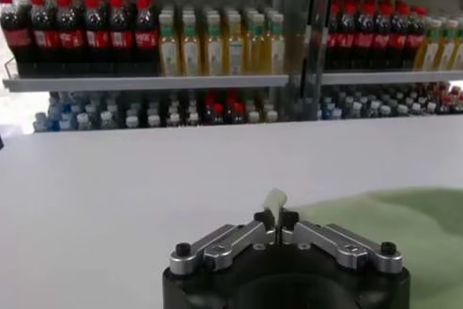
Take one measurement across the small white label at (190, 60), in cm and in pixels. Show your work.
Real size ≈ 10.5 cm
Endpoints: (190, 42), (191, 75)
Size in the image = √((191 − 190)² + (75 − 42)²) = 33 px
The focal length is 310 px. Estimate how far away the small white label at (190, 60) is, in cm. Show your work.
Distance = focal length × real size ÷ size in the image = 310 × 10.5 ÷ 33 = 98.6 cm
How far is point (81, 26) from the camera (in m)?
0.915
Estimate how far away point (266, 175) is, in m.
0.437
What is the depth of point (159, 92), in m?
1.250
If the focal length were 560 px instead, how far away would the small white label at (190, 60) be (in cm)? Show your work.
Distance = focal length × real size ÷ size in the image = 560 × 10.5 ÷ 33 = 178.2 cm
